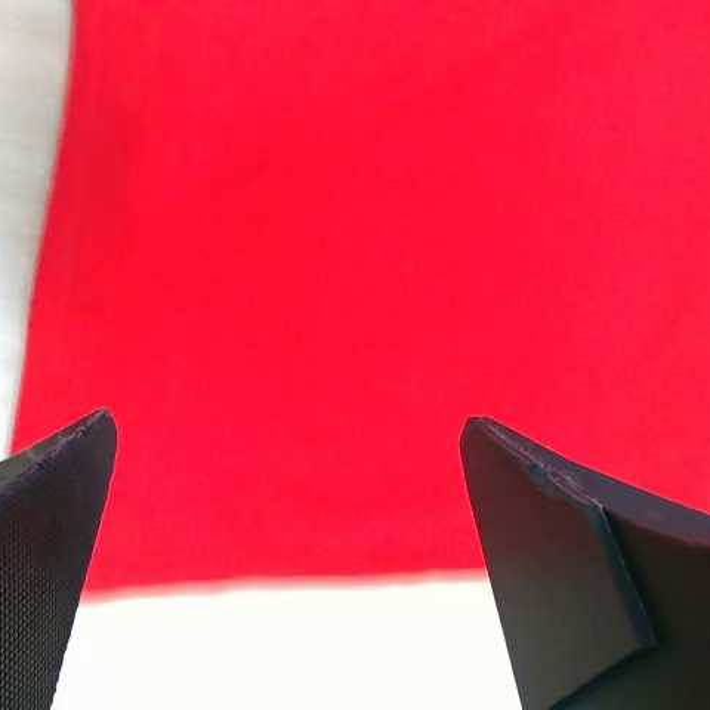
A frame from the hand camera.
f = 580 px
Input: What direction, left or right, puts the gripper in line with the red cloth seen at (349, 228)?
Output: Right
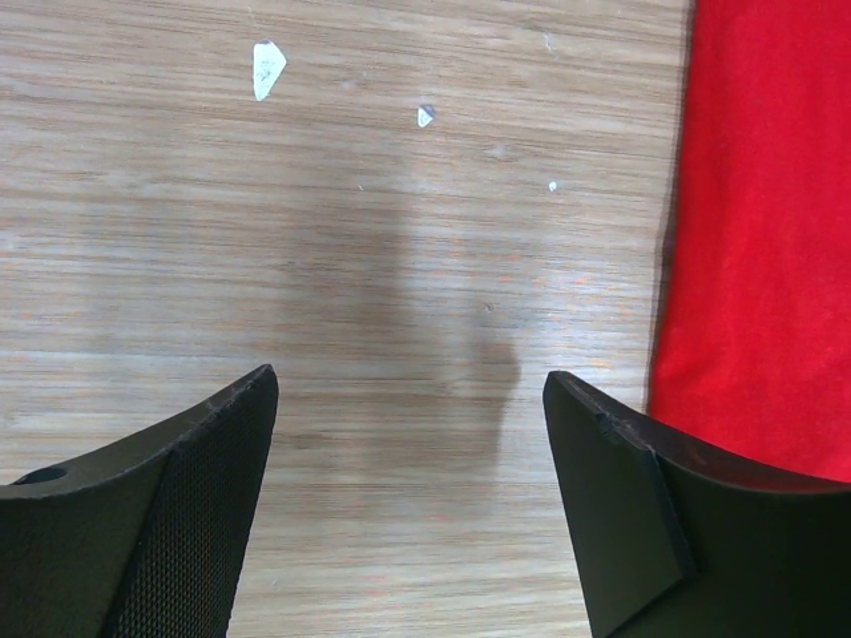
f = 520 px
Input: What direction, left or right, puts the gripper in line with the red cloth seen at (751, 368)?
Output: Right
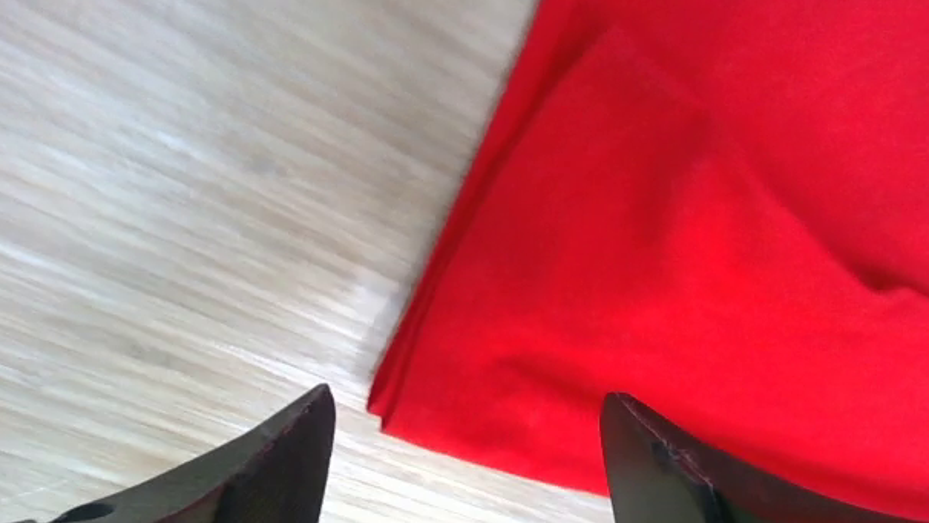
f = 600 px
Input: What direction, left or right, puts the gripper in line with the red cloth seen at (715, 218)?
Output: Right
